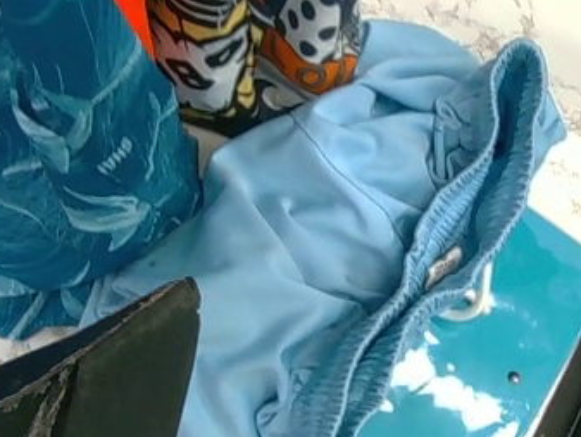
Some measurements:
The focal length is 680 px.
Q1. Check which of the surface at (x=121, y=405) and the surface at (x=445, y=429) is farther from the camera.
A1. The surface at (x=445, y=429) sits farther back.

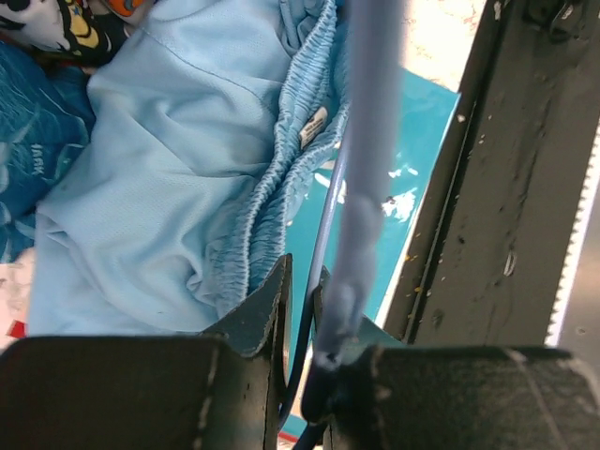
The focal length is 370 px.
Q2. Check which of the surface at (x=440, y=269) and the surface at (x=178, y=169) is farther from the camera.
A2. The surface at (x=440, y=269) sits farther back.

